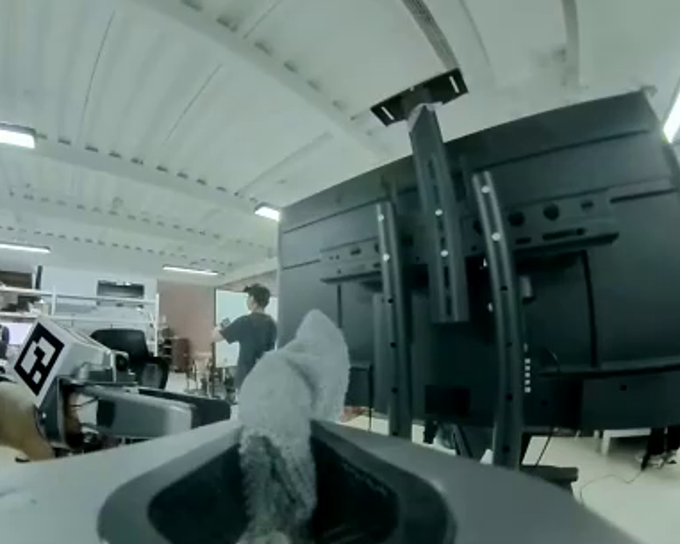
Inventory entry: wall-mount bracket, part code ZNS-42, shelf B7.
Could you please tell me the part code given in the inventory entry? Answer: ZNS-42
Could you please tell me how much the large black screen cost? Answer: Can't tell from the photo.
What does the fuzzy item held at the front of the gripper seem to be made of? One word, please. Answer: Fabric
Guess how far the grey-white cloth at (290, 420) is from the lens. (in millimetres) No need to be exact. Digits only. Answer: 92
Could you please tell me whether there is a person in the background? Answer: Yes, a person is standing in the background.
